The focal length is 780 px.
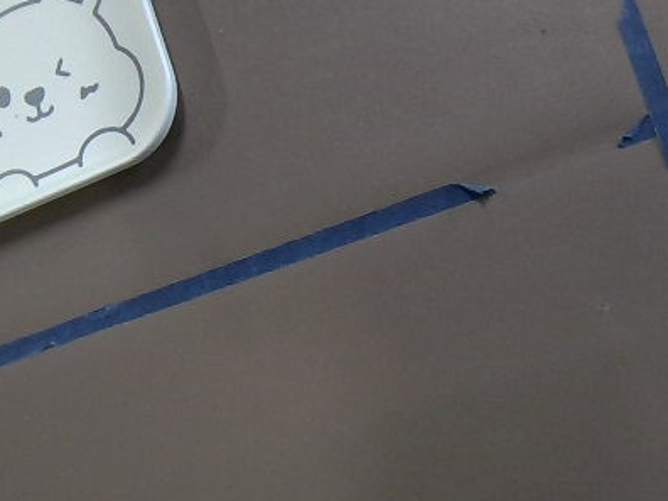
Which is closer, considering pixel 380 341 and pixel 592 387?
pixel 592 387

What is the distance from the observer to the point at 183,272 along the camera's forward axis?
367 millimetres

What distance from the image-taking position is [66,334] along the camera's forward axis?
38.4cm

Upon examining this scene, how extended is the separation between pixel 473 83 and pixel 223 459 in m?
0.201

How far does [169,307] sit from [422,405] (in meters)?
0.126

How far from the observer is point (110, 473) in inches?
14.69

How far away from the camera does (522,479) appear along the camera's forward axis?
316mm

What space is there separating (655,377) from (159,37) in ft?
0.871

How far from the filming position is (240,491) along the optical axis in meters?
0.353

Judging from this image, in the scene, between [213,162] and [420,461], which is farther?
[213,162]

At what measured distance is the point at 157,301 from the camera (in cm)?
37.0

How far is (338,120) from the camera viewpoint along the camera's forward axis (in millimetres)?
349

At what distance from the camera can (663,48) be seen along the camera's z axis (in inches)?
12.14

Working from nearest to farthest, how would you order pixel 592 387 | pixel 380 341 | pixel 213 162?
pixel 592 387
pixel 380 341
pixel 213 162

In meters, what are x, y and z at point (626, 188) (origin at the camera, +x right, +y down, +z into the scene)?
(0.119, -0.026, 0.310)

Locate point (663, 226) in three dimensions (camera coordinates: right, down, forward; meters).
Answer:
(0.132, -0.010, 0.305)

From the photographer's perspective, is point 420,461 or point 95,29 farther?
point 95,29

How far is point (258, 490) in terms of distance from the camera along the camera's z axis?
350 millimetres

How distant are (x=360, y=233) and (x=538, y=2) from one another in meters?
0.123

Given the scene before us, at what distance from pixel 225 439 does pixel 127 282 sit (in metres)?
0.087

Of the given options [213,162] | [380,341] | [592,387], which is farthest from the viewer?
[213,162]

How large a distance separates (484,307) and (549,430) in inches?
2.26

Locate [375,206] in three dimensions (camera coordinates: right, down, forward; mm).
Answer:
(18, -19, 341)
